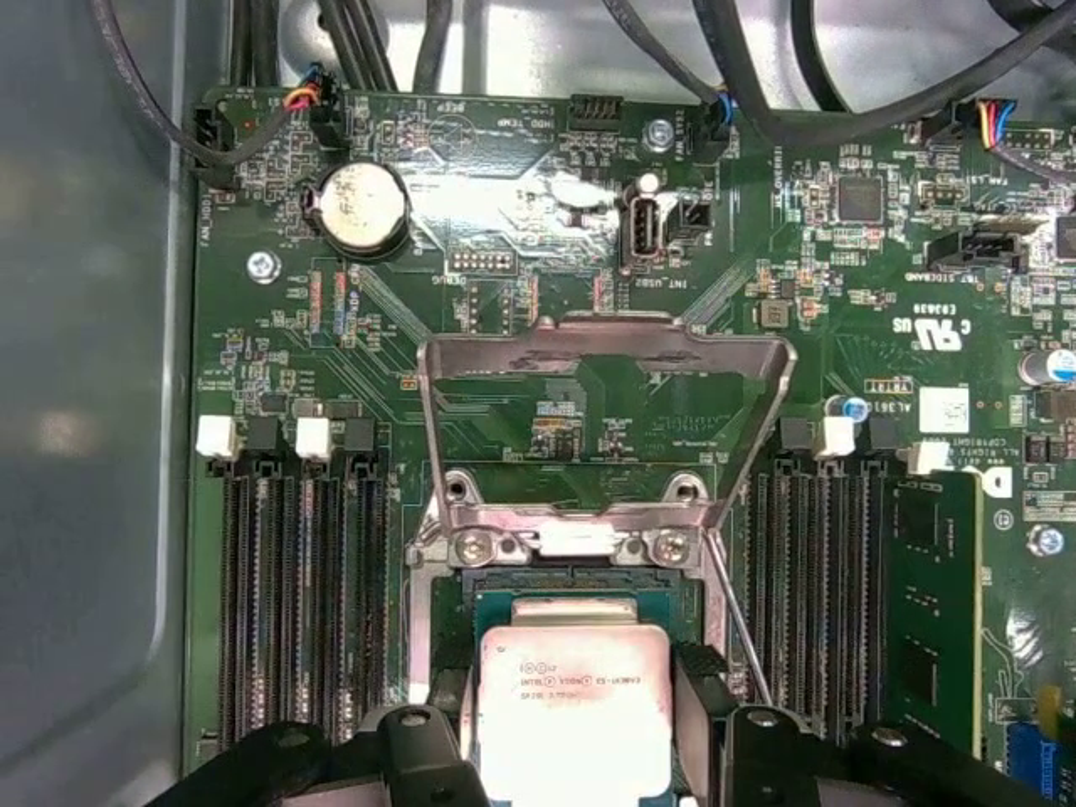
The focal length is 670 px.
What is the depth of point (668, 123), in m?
0.16
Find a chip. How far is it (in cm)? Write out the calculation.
Location: (861, 197)
Opposite edges: (838, 200), (883, 200)
Size in the image = 883 - 838 = 45 px
Actual size ≈ 1.2 cm
Depth = focal length × actual size / size in the image = 670 × 1.2 / 45 = 17.9 cm
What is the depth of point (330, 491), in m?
0.15
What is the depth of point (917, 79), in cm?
18.2
